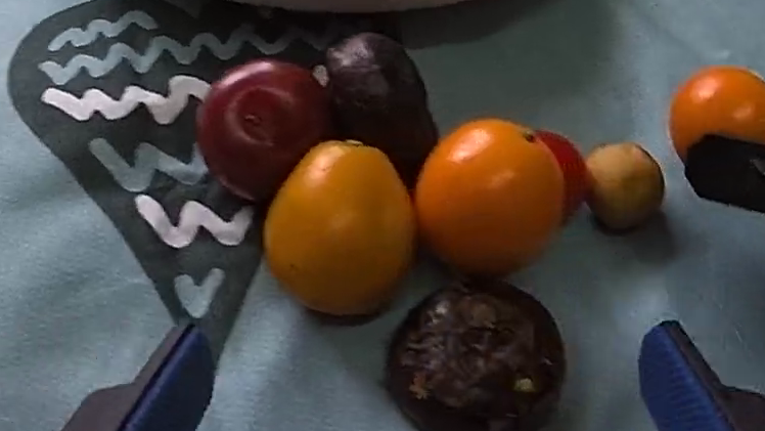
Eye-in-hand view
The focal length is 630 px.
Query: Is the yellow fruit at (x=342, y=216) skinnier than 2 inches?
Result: Yes.
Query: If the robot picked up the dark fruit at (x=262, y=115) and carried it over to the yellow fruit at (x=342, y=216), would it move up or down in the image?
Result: Down.
